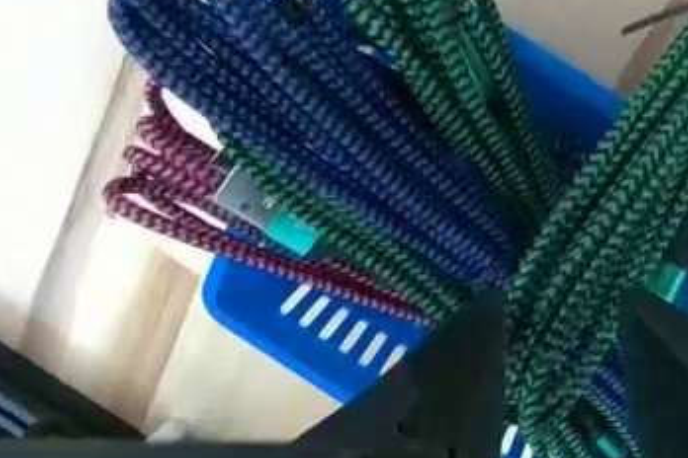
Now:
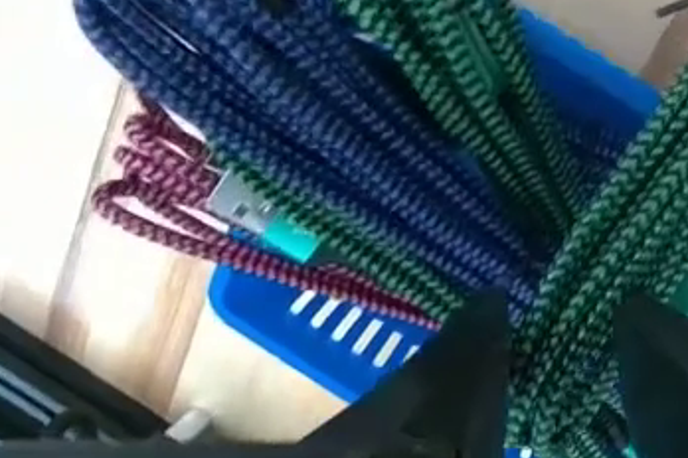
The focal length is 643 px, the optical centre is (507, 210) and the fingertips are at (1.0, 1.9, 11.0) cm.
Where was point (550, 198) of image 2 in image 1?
[531, 197]
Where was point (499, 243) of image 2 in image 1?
[486, 236]
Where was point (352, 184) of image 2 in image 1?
[353, 180]
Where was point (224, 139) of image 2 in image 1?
[238, 135]
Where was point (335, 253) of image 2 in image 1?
[332, 247]
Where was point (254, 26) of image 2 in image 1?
[273, 32]
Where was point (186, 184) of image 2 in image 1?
[194, 180]
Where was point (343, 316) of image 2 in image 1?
[331, 316]
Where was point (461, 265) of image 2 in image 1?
[451, 257]
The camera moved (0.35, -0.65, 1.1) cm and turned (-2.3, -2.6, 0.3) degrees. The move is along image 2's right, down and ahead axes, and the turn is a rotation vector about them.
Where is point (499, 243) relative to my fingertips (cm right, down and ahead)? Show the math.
In image 1: (486, 236)
Lens distortion: small
Corrected for the turn = (486, 236) rotated by (2.3, 2.6, -0.3) degrees = (515, 210)
Parallax in y = 210 - 243 = -33 px
Pixels from centre = 210 - 210 = 0 px
Depth = (focal length · move down - pixels from centre · move ahead) / parallax = (643 · (-0.65) - 0 · 1.1) / (-33) = (-417.95 - 0) / (-33) = -417.95 / (-33) = 12.7 cm
Right of the camera = (x - centre x) · depth / focal length = (499 - 507) · 12.7 / 643 = -0.2 cm
Down from the camera = (y - centre y) · depth / focal length = (243 - 210) · 12.7 / 643 = 0.7 cm
From the fingertips = (right, down, depth) - fingertips = (-0.2, 0.7, 12.7) - (1.0, 1.9, 11.0) = (-1.2, -1.2, 1.7) cm
Between the fingers? no
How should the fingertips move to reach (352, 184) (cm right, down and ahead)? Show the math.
In image 1: (353, 180)
Lens distortion: small
Corrected for the turn = (353, 180) rotated by (2.3, 2.6, -0.3) degrees = (383, 155)
Parallax in x = 383 - 352 = 31 px
Pixels from centre = 383 - 507 = -124 px
Depth = (focal length · move right - pixels from centre · move ahead) / parallax = (643 · 0.35 - (-124) · 1.1) / 31 = (225.05 - (-136.4)) / 31 = 361.45 / 31 = 11.7 cm
Right of the camera = (x - centre x) · depth / focal length = (352 - 507) · 11.7 / 643 = -2.8 cm
Down from the camera = (y - centre y) · depth / focal length = (184 - 210) · 11.7 / 643 = -0.5 cm
From the fingertips = (right, down, depth) - fingertips = (-2.8, -0.5, 11.7) - (1.0, 1.9, 11.0) = (-3.8, -2.4, 0.7) cm
Between the fingers? no
